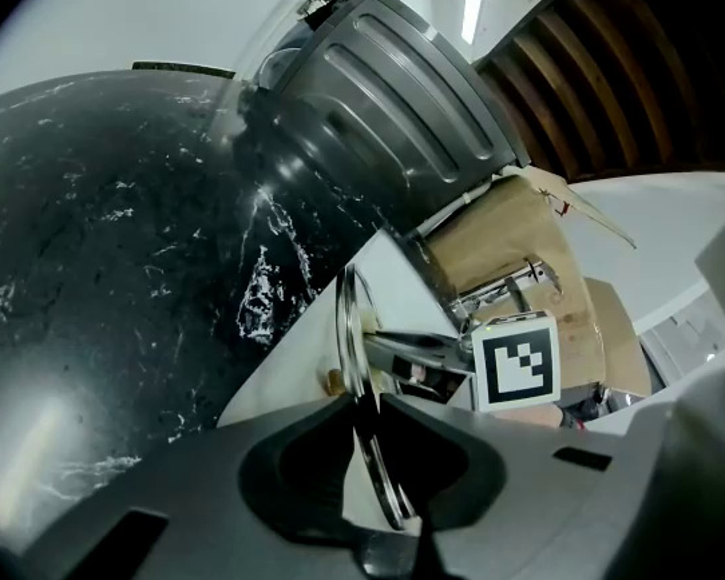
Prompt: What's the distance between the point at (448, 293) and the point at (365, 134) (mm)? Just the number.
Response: 395

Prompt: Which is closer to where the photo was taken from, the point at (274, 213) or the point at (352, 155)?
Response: point at (274, 213)

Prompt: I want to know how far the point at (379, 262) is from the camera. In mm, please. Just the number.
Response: 331

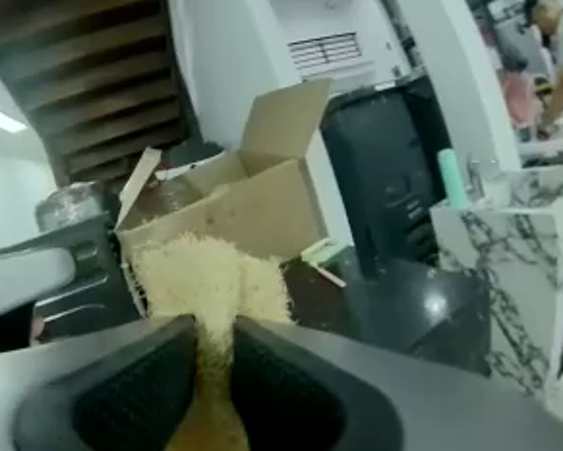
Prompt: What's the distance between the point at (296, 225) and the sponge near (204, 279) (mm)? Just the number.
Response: 734

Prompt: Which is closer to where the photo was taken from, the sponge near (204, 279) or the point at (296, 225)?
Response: sponge near (204, 279)

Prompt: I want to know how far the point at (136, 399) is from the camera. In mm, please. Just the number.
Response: 70

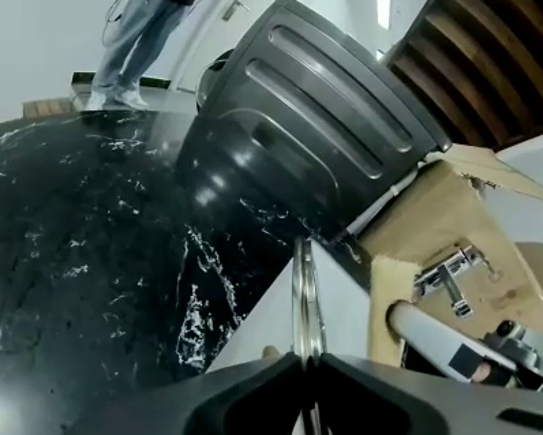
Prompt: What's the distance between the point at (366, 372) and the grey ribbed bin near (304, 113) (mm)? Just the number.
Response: 510

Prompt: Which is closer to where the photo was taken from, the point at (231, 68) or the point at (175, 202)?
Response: point at (175, 202)

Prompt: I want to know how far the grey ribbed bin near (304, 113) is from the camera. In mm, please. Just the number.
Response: 467

